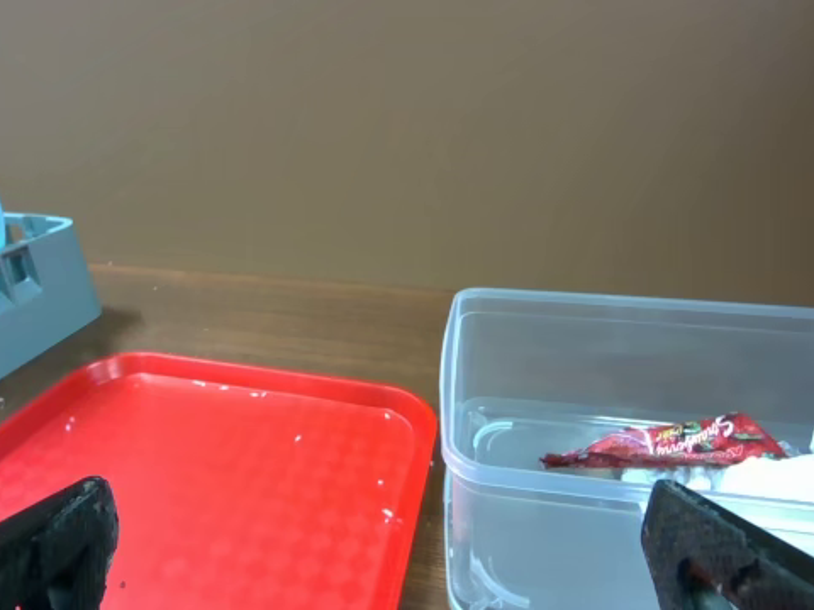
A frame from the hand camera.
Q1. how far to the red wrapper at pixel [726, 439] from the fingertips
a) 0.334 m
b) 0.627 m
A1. a) 0.334 m

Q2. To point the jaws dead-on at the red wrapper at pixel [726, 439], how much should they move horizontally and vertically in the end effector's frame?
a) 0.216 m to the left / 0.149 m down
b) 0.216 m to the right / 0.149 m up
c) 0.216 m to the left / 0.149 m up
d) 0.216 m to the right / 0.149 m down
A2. d) 0.216 m to the right / 0.149 m down

